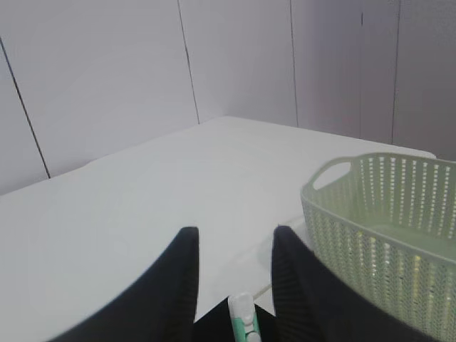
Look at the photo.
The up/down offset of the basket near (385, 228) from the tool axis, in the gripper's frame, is 16.0 cm down.
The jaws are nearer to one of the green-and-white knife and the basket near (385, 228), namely the green-and-white knife.
